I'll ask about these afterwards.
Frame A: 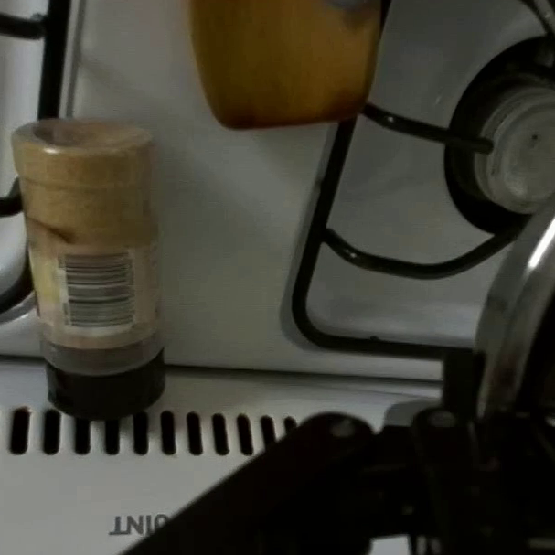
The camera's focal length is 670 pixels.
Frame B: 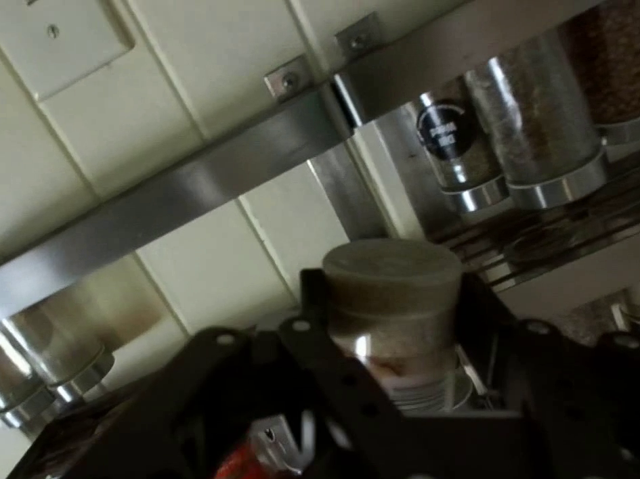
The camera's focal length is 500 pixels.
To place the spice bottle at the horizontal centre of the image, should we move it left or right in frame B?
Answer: left
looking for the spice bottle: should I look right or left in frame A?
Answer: left
